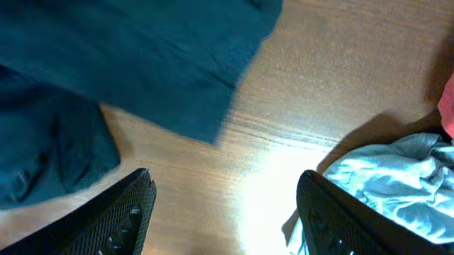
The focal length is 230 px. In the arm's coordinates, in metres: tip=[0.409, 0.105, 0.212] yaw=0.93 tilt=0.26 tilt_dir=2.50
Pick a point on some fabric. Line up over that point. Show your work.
Fabric: at (447, 101)
Going straight down, the gripper lands at: (226, 123)
Gap right in the picture ≈ 0.274 m
Gap up in the picture ≈ 0.034 m
Picture right, in the arm's axes = (cos(yaw), sin(yaw)) = (cos(0.93), sin(0.93)) = (0.598, 0.802)
Picture up, in the arm's axes = (-sin(yaw), cos(yaw)) = (-0.802, 0.598)
Move = gap right · picture right + gap up · picture up = 0.274 · (0.598, 0.802) + 0.034 · (-0.802, 0.598) = (0.137, 0.240) m
Goal = tip + move = (0.409, 0.105) + (0.137, 0.240) = (0.546, 0.345) m
Length of the move = √(0.137² + 0.240²) = 0.276 m
Lined up before the move (within 0.02 m)? 0.276 ≥ 0.02, so no
